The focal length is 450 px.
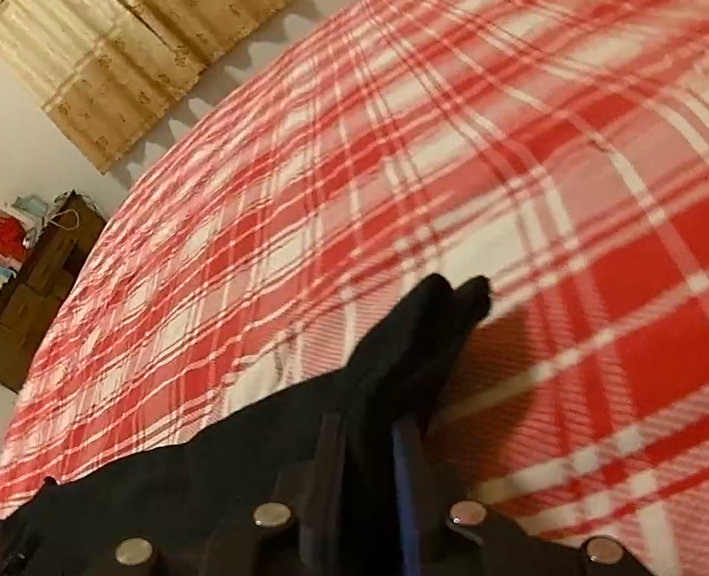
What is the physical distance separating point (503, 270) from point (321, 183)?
29.6 centimetres

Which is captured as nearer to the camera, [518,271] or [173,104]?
[518,271]

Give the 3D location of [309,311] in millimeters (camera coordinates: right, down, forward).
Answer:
(-28, 15, 281)

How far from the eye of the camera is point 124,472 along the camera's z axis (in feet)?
1.105

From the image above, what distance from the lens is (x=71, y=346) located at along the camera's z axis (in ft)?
2.638

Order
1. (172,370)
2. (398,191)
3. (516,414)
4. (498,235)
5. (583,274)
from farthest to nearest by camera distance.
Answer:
(172,370), (398,191), (498,235), (583,274), (516,414)

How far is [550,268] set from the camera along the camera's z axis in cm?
17.4

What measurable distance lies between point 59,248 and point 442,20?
2499 mm

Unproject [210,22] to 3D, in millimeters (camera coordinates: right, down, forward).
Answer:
(-724, -1344, 1889)

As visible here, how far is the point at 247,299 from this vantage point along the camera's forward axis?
0.399m

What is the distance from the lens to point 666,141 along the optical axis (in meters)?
0.166

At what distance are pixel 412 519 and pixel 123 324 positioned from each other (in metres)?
0.658

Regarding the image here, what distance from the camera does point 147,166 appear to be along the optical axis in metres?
2.471

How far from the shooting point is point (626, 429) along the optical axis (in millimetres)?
108

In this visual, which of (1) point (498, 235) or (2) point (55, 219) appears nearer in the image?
(1) point (498, 235)

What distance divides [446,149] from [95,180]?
2.816m

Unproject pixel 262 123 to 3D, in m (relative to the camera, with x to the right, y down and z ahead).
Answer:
(-0.170, -0.308, 0.785)

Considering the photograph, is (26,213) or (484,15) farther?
(26,213)

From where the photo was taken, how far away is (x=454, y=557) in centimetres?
6.5

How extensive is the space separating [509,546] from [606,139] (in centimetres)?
21.1

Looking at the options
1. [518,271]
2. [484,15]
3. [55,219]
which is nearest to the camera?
[518,271]

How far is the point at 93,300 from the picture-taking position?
0.871 meters

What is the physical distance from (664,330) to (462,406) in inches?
3.02
